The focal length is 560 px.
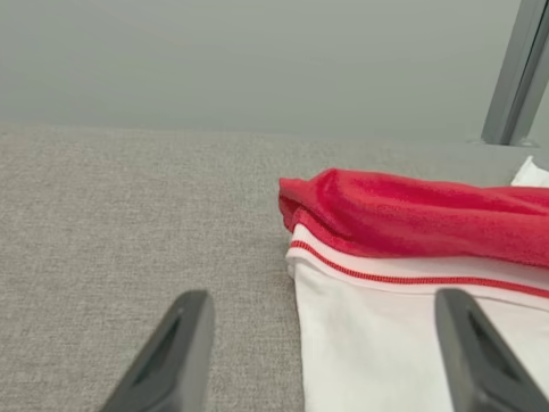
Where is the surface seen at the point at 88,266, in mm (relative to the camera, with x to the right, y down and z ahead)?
(-74, 25, 235)

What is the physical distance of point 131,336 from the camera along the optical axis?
0.663ft

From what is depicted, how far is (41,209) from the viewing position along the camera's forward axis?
27.2cm

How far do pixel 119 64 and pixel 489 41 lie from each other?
397mm

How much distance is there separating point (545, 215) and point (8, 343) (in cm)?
19.1

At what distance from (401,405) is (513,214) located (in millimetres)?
81

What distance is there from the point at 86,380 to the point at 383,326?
98 mm

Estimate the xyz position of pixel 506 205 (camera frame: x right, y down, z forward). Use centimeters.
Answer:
(8.7, 0.0, 20.4)

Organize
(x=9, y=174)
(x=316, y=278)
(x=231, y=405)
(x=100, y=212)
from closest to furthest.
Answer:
(x=231, y=405)
(x=316, y=278)
(x=100, y=212)
(x=9, y=174)

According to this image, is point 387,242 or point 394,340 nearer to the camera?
point 394,340

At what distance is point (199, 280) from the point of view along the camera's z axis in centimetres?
22.9

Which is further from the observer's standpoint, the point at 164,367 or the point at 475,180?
the point at 475,180

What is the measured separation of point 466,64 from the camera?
0.620m

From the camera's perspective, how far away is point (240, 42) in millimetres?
606

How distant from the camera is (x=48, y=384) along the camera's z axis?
185mm

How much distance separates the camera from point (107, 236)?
25.4cm

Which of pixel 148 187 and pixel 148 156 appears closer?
pixel 148 187

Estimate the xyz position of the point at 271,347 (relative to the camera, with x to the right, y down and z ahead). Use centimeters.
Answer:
(-0.1, 5.0, 19.9)

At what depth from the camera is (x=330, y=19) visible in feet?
1.945

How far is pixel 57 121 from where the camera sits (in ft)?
2.152

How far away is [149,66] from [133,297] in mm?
447

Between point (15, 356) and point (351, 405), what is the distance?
11.2 centimetres

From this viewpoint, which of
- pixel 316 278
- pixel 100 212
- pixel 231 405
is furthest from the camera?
pixel 100 212
